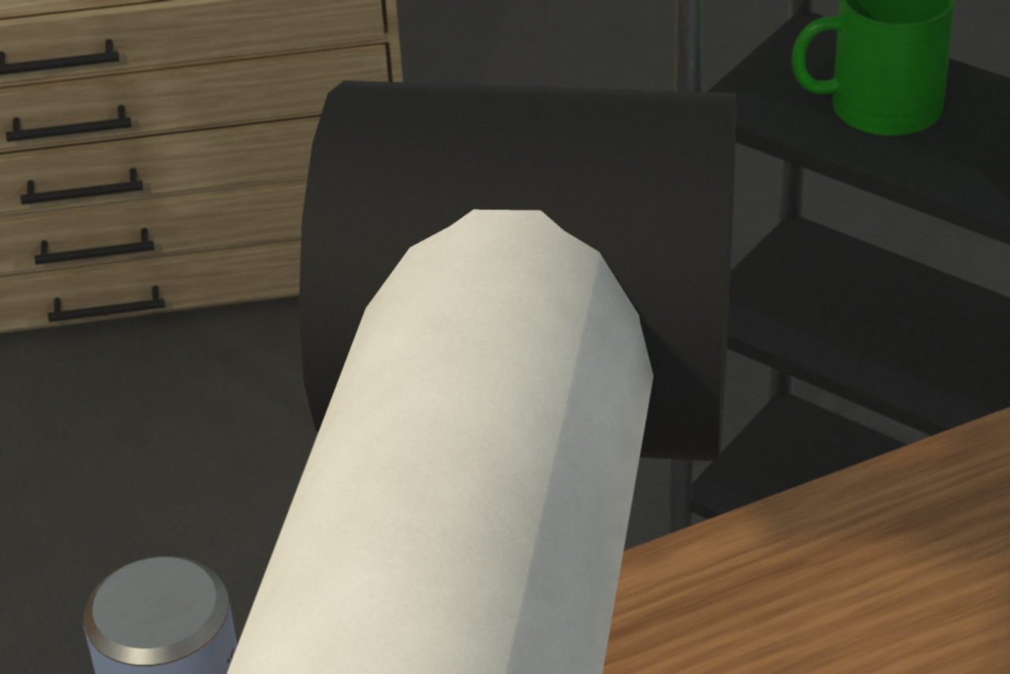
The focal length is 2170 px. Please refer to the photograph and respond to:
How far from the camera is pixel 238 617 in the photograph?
2.204 m

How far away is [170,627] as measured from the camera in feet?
2.567

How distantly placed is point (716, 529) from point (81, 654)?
1.311 m

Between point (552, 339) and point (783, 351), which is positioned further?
point (783, 351)

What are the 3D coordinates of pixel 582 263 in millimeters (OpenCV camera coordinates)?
(17, -16, 472)

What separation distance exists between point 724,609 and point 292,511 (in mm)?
559

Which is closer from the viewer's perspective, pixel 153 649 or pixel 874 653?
pixel 153 649

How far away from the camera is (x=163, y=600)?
2.600ft

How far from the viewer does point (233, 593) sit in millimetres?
2229

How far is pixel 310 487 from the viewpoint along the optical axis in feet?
1.381

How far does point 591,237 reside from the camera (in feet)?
1.570

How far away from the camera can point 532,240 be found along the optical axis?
471 mm

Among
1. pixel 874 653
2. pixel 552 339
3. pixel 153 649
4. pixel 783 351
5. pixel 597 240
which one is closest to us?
pixel 552 339

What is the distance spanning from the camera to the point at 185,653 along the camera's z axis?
2.550 ft

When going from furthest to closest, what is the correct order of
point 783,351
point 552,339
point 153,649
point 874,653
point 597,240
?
point 783,351
point 874,653
point 153,649
point 597,240
point 552,339

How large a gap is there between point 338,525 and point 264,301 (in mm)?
2205

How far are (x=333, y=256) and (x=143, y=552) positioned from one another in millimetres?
1842

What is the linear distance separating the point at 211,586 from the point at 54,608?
1.481 meters

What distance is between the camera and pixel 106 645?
779 mm

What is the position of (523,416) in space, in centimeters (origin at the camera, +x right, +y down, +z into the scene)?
(0.4, 1.5, 42.3)

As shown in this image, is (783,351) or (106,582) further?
(783,351)

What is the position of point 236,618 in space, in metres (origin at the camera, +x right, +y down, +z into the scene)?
(-0.272, 0.285, 2.203)

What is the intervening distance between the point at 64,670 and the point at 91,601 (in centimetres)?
141.5
